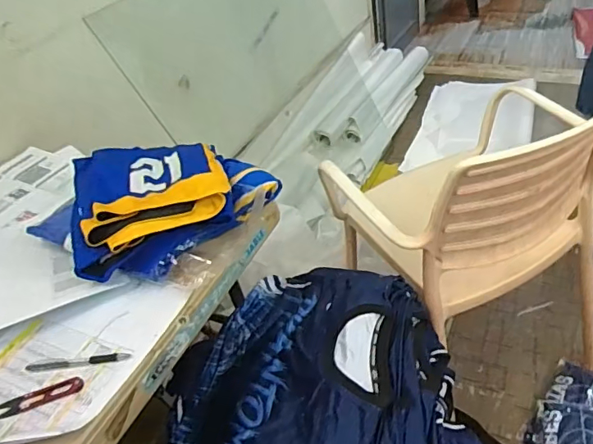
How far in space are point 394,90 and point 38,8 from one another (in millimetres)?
1438

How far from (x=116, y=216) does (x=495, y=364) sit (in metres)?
1.04

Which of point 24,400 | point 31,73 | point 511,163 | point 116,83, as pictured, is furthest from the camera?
point 116,83

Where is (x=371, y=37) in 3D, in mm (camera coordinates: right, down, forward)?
(397, -975, 2558)

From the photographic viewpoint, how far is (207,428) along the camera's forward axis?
0.83m

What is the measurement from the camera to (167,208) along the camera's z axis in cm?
71.2

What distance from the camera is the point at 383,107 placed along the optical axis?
2.11m

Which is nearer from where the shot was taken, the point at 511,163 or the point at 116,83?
the point at 511,163

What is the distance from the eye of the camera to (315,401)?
74.0 cm

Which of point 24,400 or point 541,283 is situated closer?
point 24,400

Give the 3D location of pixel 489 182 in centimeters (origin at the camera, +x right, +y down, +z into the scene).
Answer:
(31.0, -6.4, 76.3)

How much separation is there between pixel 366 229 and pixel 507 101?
3.941 feet

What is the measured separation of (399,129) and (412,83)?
219 millimetres

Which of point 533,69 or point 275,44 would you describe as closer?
point 275,44

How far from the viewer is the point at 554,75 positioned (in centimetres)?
231.1

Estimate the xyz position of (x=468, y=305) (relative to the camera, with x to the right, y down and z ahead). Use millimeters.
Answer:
(352, 170, 975)

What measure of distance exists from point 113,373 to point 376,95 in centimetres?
173.5

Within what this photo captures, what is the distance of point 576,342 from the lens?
1.29 m

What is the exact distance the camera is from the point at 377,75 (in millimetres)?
2139

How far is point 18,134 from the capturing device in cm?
116.3

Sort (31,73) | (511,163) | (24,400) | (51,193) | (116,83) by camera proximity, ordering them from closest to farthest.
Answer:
(24,400) < (511,163) < (51,193) < (31,73) < (116,83)

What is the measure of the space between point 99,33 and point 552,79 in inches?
79.95

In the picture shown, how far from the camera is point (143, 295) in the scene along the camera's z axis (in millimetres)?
720
